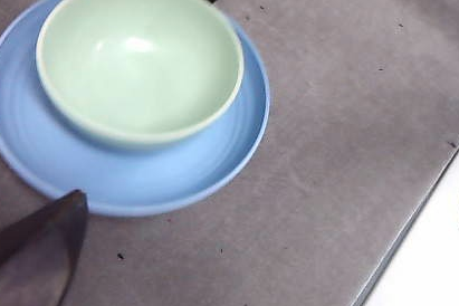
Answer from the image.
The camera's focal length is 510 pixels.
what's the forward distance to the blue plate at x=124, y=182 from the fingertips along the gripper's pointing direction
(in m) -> 0.229
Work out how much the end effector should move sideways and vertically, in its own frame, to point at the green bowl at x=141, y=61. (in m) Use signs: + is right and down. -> [-0.118, 0.067]
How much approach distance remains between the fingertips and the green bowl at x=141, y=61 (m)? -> 0.309
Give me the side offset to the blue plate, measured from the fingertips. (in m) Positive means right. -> -0.117
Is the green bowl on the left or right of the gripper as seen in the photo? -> left
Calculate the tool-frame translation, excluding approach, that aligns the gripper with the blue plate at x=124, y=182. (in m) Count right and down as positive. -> [-0.117, 0.137]
